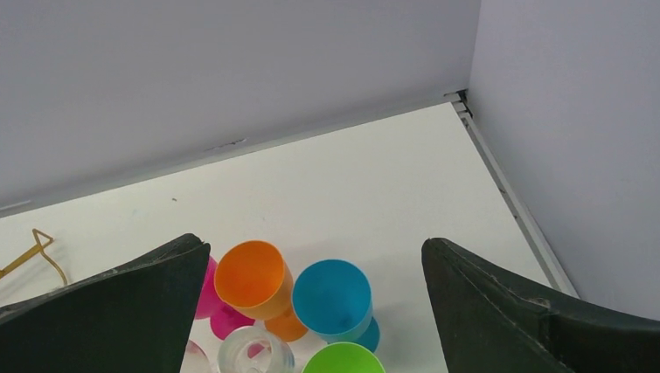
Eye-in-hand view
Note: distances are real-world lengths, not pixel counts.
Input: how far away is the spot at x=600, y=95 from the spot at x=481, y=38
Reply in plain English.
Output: As the crow flies, the spot at x=481, y=38 to the spot at x=600, y=95 is 299 millimeters.
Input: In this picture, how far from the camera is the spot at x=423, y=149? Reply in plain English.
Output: Along the camera's viewing axis, the spot at x=423, y=149 is 689 millimeters out.
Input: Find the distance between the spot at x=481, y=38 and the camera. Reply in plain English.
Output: The distance between the lens and the spot at x=481, y=38 is 670 millimeters.
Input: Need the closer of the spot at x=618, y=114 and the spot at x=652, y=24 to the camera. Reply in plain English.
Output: When the spot at x=618, y=114 and the spot at x=652, y=24 are compared by distance to the camera, the closer is the spot at x=652, y=24.
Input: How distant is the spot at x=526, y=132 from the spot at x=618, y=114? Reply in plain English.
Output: The spot at x=618, y=114 and the spot at x=526, y=132 are 191 millimeters apart.
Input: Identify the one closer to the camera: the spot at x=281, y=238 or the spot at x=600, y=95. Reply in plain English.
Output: Of the spot at x=281, y=238 and the spot at x=600, y=95, the shallower in depth is the spot at x=600, y=95.
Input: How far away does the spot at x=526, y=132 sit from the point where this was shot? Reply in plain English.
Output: The distance from the camera to the spot at x=526, y=132 is 593 millimeters.
